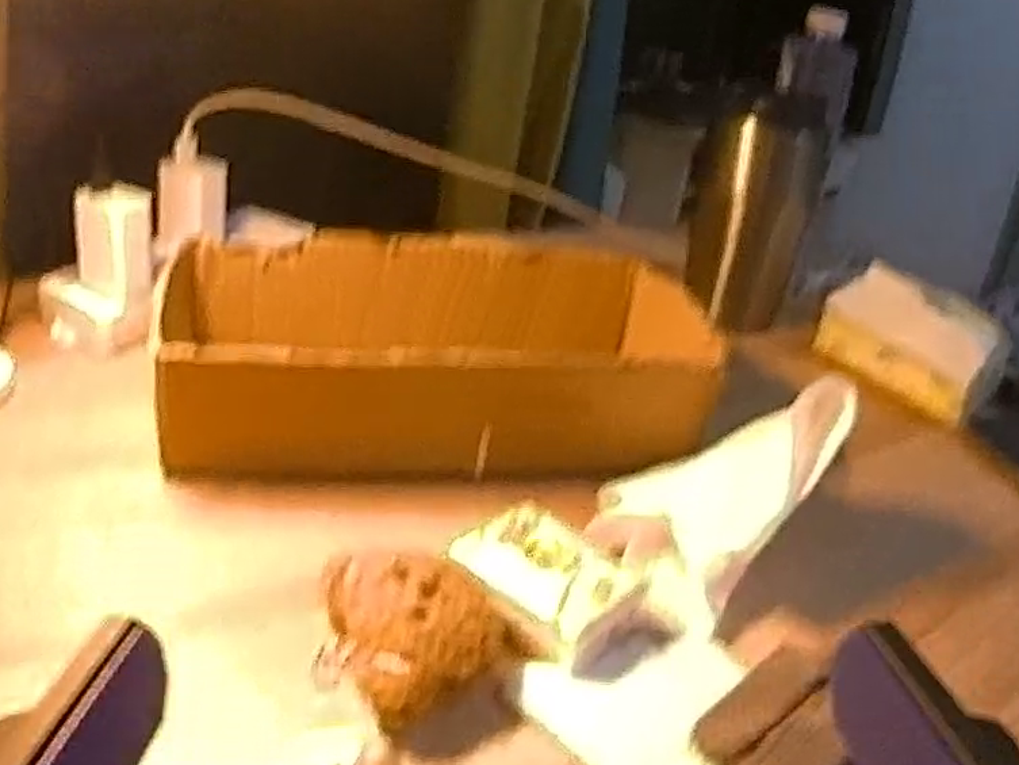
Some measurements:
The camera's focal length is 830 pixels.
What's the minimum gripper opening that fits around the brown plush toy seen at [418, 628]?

62 mm.

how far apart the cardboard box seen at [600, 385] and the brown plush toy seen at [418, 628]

147 mm.

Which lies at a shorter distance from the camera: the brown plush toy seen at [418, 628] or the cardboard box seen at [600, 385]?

The brown plush toy.

